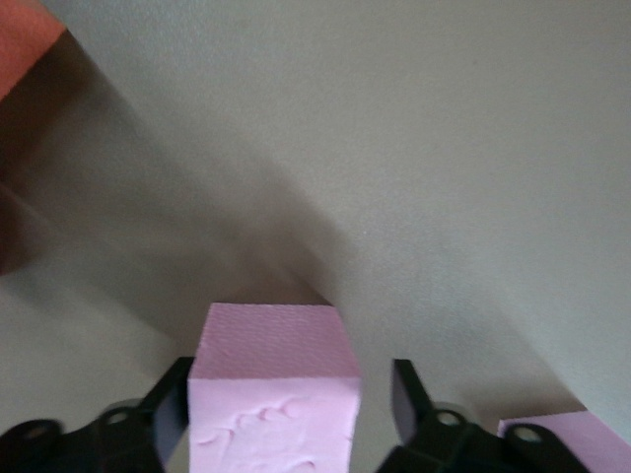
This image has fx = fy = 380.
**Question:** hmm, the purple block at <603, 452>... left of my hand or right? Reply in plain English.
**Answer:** To reach the purple block at <603, 452>, the hand has to go right.

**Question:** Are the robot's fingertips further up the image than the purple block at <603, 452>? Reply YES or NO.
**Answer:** YES.

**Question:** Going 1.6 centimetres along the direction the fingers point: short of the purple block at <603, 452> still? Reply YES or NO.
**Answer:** YES

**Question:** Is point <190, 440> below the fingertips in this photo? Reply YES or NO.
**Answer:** YES.

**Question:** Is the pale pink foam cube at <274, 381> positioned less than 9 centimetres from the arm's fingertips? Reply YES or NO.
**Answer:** YES

